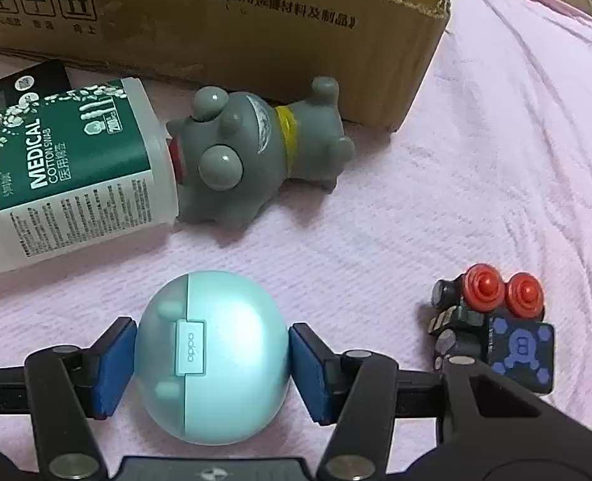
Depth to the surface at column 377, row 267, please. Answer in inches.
It's roughly 7.9 inches from the lens.
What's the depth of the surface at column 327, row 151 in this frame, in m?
Estimated at 0.189 metres.
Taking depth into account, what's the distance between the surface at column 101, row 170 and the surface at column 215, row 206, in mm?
Straight line: 51 millimetres.
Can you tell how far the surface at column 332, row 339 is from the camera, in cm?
The depth is 18.3 centimetres.
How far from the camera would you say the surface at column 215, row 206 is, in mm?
That's 183 millimetres.
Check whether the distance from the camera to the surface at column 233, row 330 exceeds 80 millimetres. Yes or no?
yes
